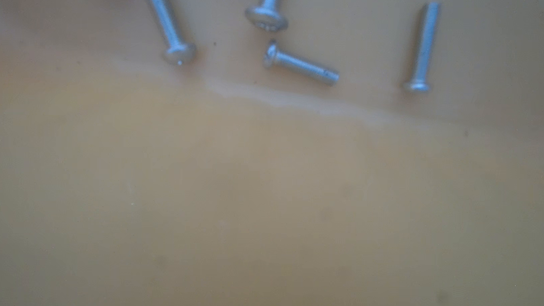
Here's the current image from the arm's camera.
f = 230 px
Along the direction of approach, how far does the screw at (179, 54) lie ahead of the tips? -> Around 9 mm
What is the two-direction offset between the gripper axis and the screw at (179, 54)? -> Left by 33 mm / up by 75 mm
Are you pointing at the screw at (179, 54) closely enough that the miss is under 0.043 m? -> No
